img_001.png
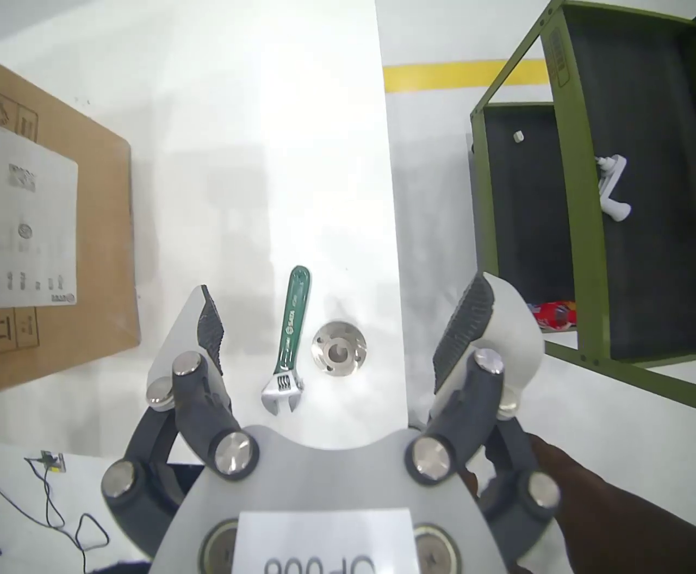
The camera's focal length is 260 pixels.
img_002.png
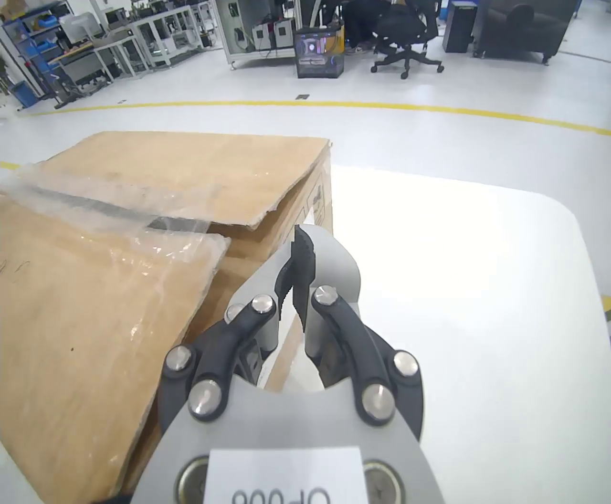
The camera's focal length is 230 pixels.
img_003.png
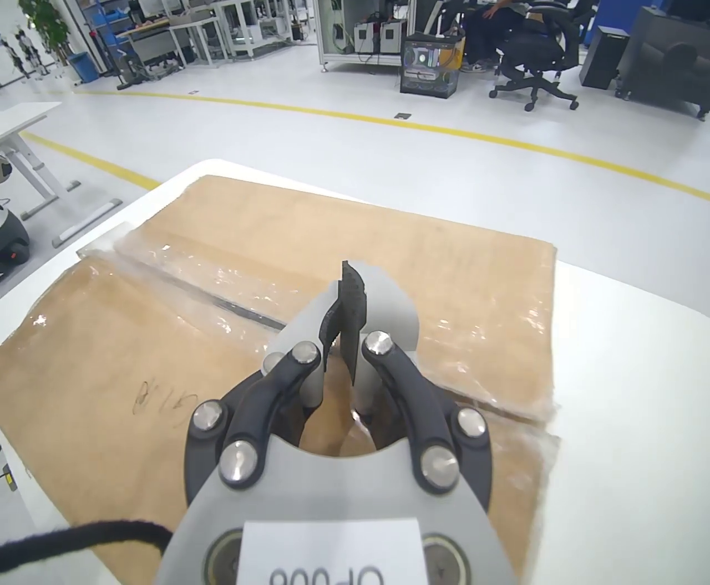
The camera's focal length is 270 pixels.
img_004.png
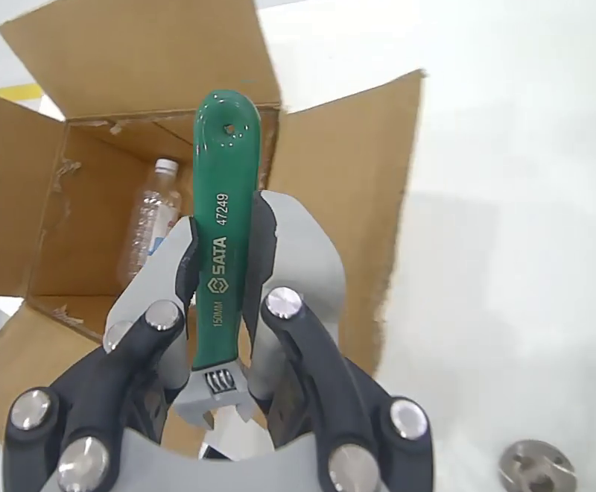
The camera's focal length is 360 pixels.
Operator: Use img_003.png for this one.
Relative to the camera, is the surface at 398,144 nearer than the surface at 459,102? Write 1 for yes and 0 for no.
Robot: 1
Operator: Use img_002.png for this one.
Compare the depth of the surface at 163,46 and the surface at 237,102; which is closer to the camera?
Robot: the surface at 237,102
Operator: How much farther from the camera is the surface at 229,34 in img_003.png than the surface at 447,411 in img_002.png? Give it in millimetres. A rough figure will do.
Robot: 3451 millimetres
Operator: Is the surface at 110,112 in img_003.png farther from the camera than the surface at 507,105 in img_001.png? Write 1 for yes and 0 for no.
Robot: 1
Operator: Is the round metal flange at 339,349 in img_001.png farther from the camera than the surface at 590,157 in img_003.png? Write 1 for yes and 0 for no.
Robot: 0
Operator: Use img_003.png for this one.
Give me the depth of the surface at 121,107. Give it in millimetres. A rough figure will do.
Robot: roughly 3098 millimetres
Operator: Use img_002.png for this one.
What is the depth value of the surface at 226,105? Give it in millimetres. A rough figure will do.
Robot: roughly 2289 millimetres
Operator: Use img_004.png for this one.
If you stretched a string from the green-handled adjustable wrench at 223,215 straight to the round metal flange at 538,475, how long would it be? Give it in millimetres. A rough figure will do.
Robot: roughly 355 millimetres
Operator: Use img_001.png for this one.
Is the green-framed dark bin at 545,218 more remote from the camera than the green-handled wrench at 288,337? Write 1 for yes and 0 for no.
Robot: 1
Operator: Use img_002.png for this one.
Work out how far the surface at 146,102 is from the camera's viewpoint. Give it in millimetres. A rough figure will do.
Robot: roughly 2802 millimetres
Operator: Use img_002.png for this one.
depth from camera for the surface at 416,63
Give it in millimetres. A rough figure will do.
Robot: roughly 2230 millimetres
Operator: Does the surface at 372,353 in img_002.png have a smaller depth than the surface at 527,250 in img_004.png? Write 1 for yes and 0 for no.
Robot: 1
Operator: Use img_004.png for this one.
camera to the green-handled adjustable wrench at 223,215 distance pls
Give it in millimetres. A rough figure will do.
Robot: roughly 118 millimetres
